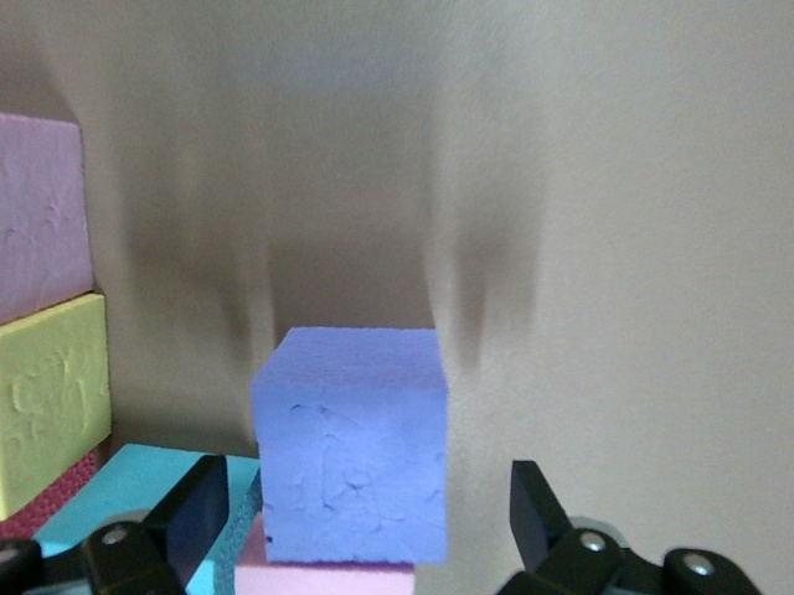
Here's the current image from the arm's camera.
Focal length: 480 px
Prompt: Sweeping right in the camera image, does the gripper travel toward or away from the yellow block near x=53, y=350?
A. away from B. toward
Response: A.

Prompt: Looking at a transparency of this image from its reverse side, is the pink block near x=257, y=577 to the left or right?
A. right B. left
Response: A.

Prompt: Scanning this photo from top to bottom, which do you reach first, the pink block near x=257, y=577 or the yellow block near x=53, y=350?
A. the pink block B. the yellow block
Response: B.

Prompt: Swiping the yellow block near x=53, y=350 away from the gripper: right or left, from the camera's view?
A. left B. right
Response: A.

